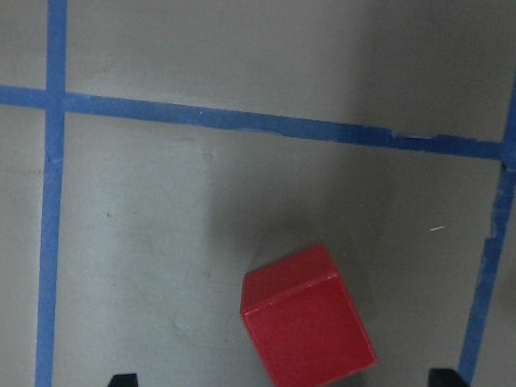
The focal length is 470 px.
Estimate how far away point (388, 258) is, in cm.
25.6
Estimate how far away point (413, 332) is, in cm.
26.4
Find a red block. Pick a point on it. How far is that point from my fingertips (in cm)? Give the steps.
Where the fingertips would meet: at (279, 382), depth ≈ 16.0 cm
Red block: at (305, 327), depth ≈ 21.1 cm
Ahead = object depth − fingertip depth = 21.1 − 16.0 = 5.1 cm
Right of the fingertips ≈ 1.5 cm
Down from the fingertips ≈ -0.6 cm
Distance = √(ahead² + right² + down²) = √(5.1² + 1.5² + (-0.6)²) = 5.3 cm
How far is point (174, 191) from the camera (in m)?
0.253
